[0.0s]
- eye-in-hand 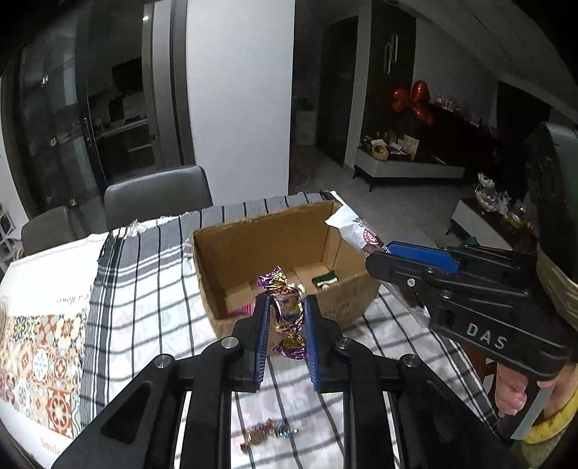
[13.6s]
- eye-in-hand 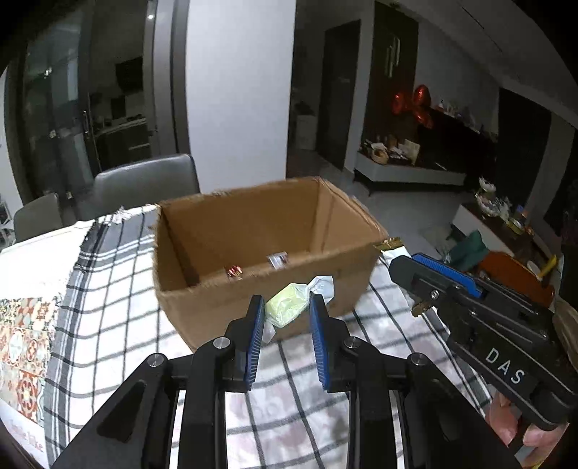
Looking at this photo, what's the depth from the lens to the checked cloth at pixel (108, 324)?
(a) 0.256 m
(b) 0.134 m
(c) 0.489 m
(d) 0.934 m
a

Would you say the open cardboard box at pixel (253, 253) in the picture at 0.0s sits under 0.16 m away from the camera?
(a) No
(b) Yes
a

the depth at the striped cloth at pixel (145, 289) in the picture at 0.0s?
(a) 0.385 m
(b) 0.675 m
a

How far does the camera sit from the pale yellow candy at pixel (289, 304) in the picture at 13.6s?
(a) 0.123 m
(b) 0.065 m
a

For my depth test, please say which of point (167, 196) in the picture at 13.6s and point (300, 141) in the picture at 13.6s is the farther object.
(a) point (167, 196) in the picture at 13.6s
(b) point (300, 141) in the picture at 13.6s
b

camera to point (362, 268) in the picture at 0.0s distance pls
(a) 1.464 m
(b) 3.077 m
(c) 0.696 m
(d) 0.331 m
d

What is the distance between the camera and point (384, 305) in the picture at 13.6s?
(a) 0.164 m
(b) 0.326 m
b

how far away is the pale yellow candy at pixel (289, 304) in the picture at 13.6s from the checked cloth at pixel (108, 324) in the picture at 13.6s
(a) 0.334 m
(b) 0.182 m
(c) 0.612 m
a

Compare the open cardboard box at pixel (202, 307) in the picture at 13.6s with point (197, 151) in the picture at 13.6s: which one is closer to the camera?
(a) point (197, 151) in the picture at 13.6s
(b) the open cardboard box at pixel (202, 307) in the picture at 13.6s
b

